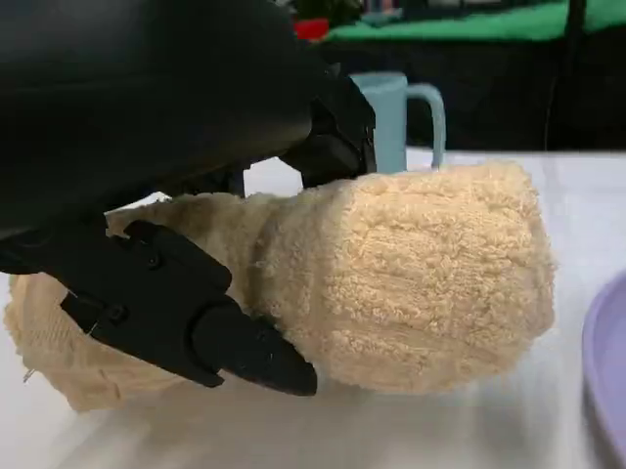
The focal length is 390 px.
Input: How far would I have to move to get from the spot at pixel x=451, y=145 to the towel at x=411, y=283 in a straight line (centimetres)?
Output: 70.6 cm.
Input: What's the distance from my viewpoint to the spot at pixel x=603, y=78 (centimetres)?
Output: 58.0 cm.
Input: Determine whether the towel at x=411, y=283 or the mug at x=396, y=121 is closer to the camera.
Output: The towel.
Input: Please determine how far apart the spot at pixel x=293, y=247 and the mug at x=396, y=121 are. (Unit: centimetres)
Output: 18.1 cm.
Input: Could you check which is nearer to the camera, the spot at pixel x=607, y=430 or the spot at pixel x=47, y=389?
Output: The spot at pixel x=607, y=430.
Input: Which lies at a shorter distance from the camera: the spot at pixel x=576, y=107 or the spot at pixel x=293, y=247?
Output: The spot at pixel x=293, y=247.
